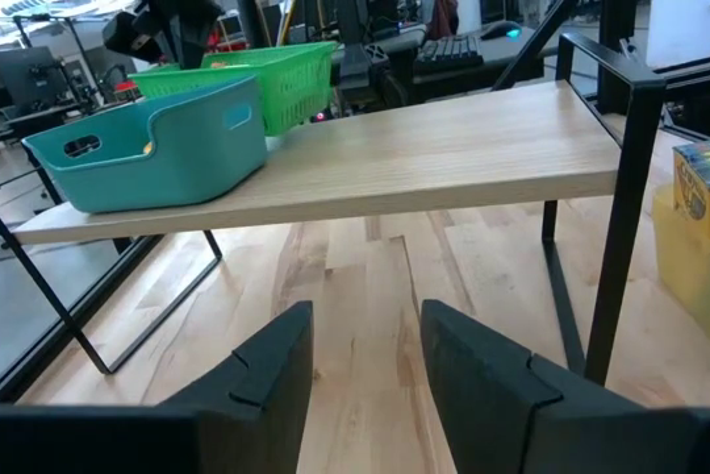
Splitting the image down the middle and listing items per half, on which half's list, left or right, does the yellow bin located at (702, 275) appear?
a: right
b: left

a: right

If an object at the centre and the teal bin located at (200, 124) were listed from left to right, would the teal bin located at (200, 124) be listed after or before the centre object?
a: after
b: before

b: before

